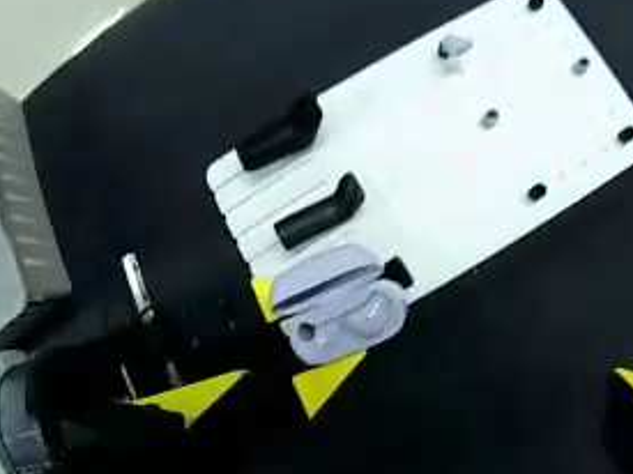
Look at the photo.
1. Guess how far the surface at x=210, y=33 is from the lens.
38.0 cm.
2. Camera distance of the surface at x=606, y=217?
28.9 cm.
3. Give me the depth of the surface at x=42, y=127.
42.6 cm.
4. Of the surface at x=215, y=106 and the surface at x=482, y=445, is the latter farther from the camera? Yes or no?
No.
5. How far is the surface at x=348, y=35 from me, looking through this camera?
34.7 cm.
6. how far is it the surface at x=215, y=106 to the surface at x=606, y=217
30.3 cm.
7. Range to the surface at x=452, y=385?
30.9 cm.
